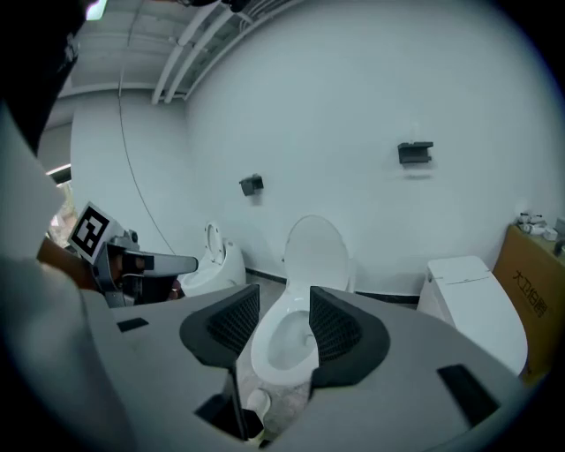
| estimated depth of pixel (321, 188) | 84 cm |
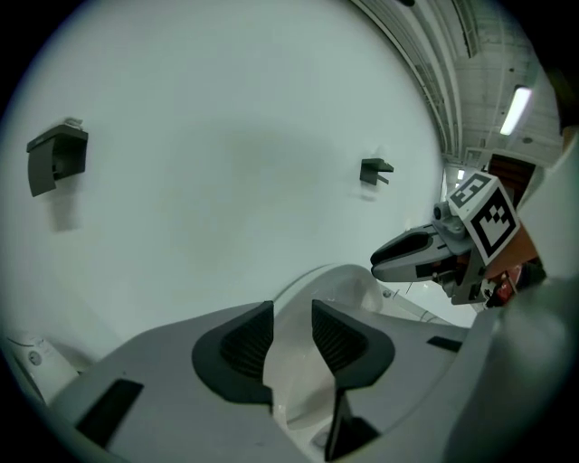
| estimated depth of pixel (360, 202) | 61 cm |
